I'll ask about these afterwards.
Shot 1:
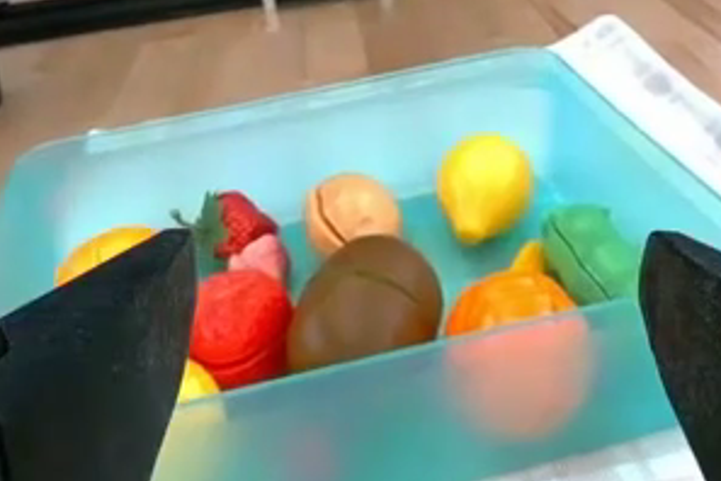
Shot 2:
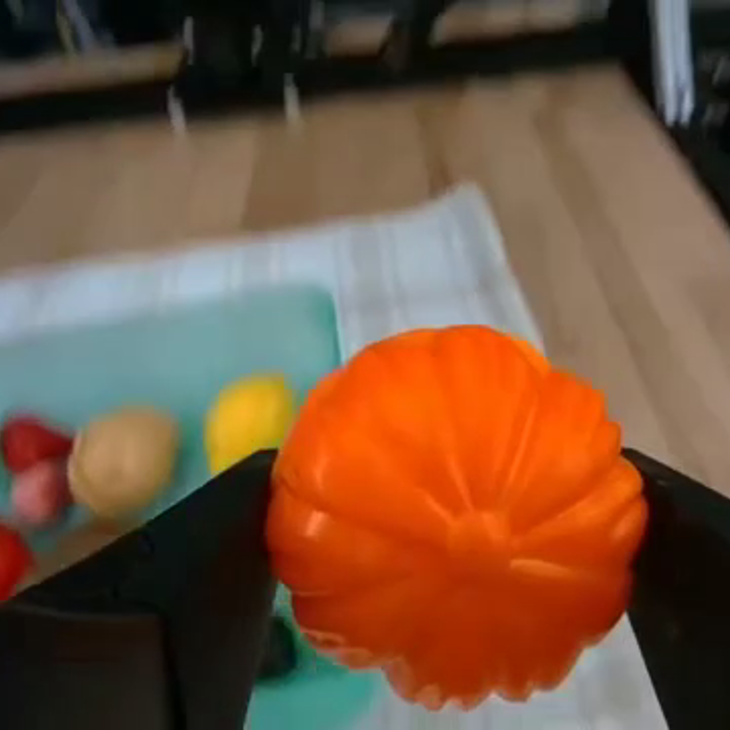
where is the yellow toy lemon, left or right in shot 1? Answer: Right
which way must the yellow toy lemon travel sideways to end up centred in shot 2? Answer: Right
